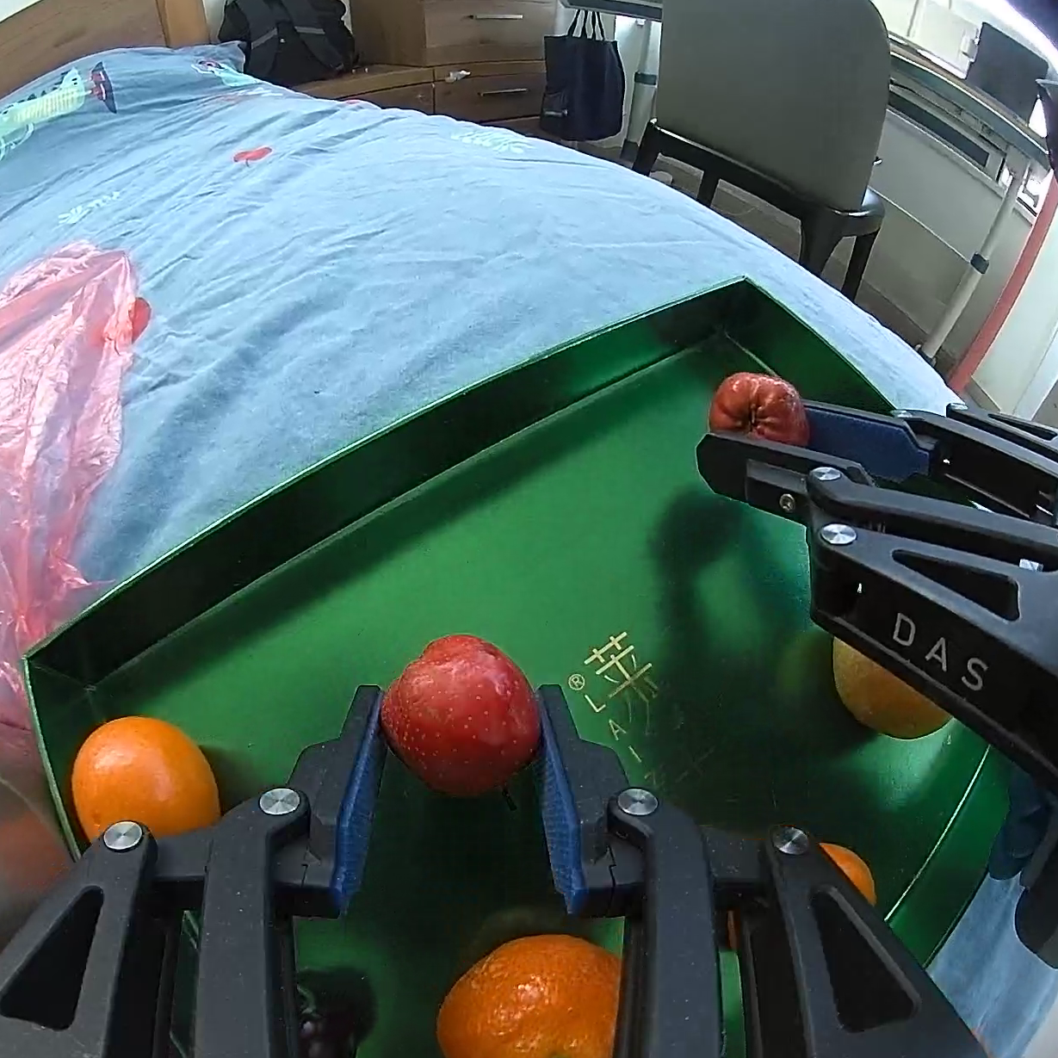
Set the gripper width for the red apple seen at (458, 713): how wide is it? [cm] 3.0
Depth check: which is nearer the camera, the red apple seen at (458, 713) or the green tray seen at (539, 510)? red apple
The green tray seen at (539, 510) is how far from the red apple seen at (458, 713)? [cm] 8.3
